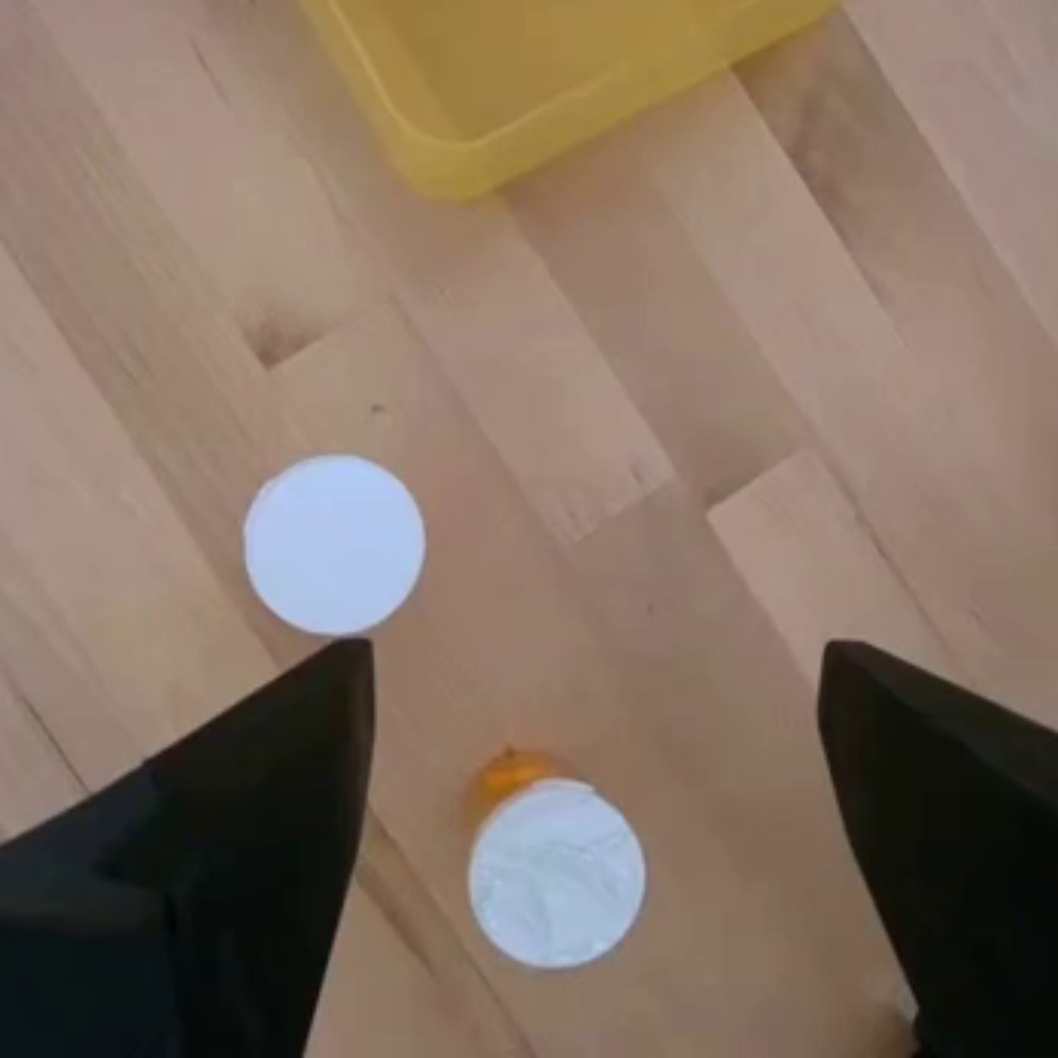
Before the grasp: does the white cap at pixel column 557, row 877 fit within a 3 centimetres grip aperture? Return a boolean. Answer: false
